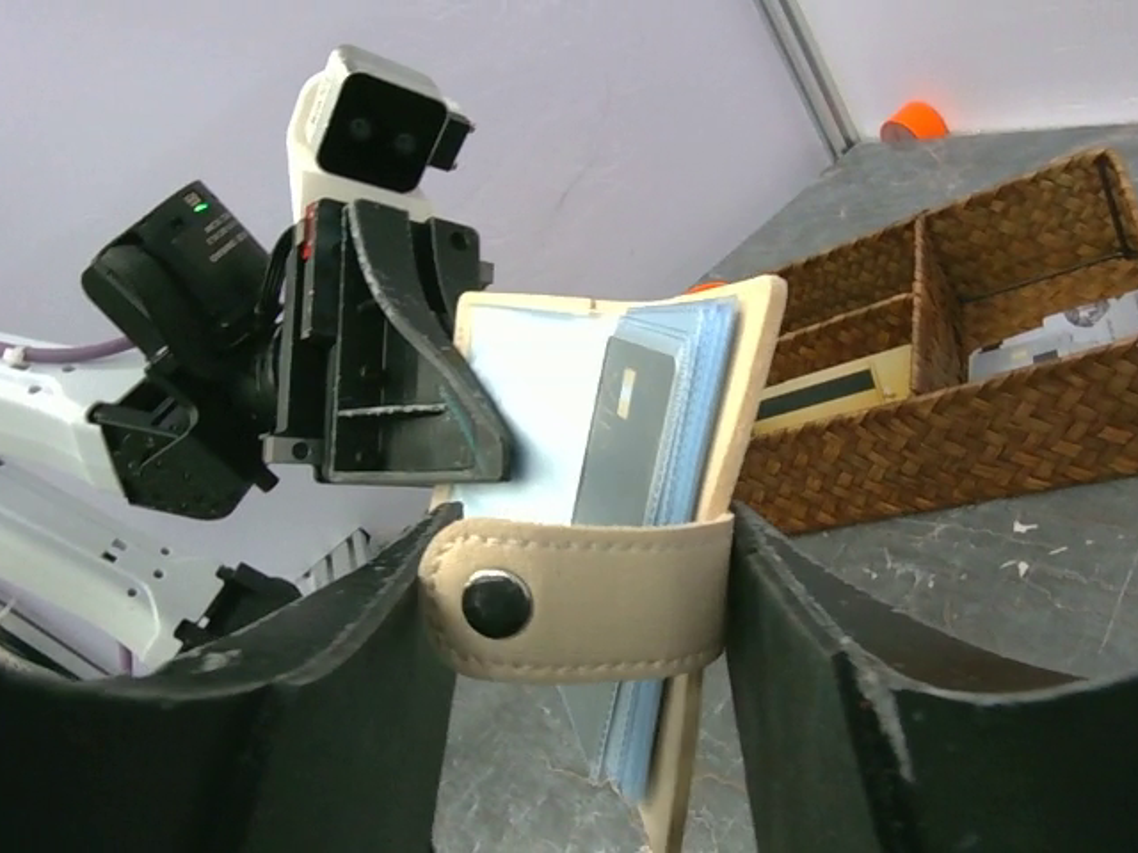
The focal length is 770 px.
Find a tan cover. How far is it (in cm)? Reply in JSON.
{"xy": [651, 590], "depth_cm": 11.5}
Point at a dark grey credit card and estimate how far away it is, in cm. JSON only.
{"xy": [632, 407], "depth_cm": 17.4}
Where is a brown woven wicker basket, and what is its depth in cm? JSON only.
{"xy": [955, 279], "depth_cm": 51.8}
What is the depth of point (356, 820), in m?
0.082
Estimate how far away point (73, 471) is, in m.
0.383
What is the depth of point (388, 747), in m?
0.094
